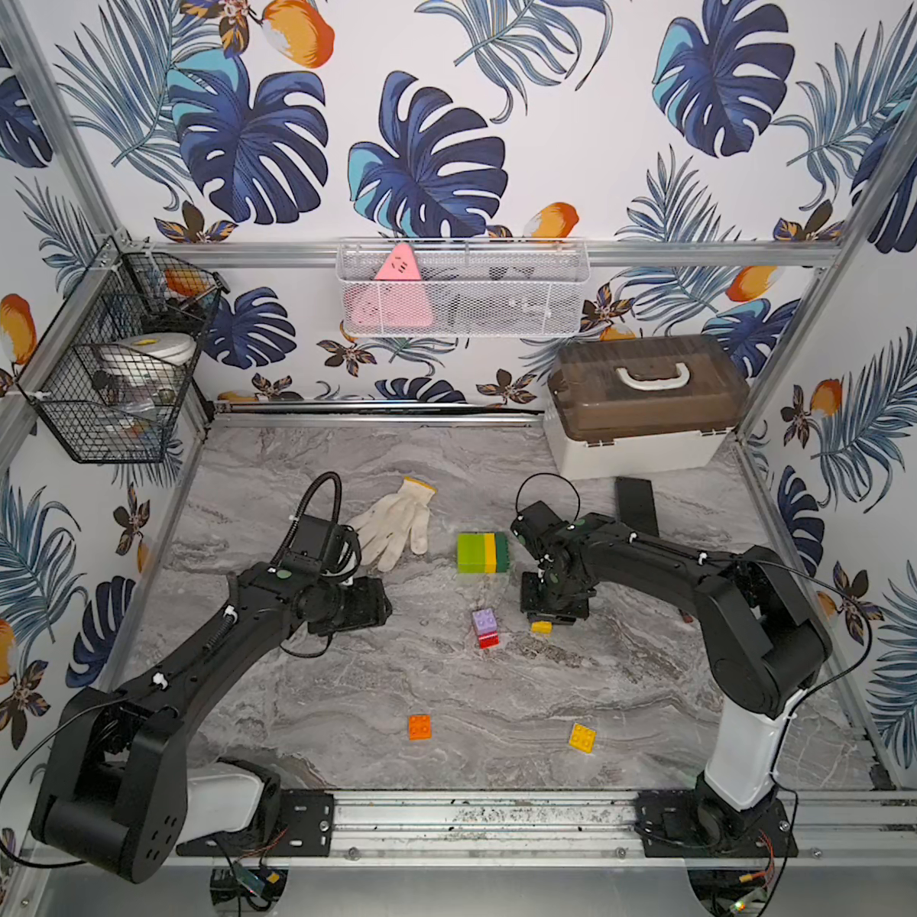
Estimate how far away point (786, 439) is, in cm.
113.3
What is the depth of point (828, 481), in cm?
100.4
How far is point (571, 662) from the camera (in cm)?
91.0
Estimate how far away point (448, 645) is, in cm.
92.7
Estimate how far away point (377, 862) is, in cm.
73.7
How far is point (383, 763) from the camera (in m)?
0.816
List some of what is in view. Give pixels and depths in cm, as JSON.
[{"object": "lime green lego brick", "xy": [470, 547], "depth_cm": 99.6}, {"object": "yellow small lego brick", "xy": [582, 737], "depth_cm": 82.9}, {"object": "aluminium base rail", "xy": [281, 830], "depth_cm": 75.1}, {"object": "brown lid tool box", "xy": [646, 403], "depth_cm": 99.7}, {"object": "black wire basket", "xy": [113, 372], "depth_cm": 82.2}, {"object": "pink triangle object", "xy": [396, 300], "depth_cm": 88.5}]
